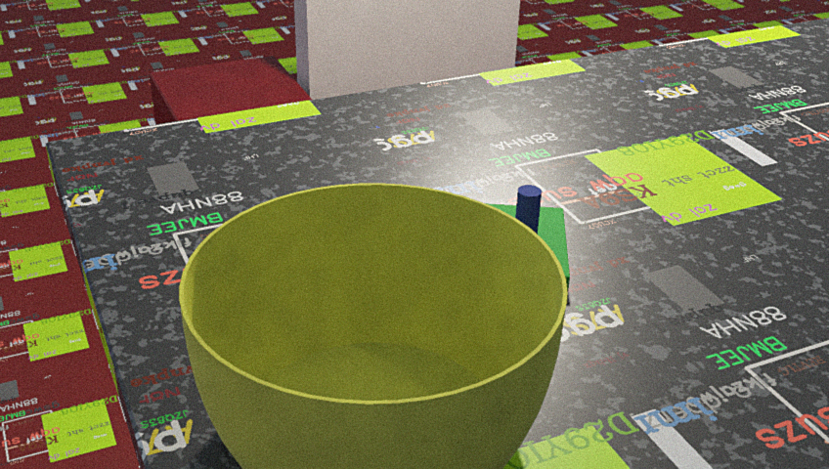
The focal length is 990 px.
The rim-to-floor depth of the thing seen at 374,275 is 9 centimeters.
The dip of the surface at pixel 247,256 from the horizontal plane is 86°.
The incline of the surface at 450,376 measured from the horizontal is 0°.
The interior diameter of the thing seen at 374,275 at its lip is 17 centimeters.
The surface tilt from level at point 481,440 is 84°.
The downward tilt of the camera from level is 32°.
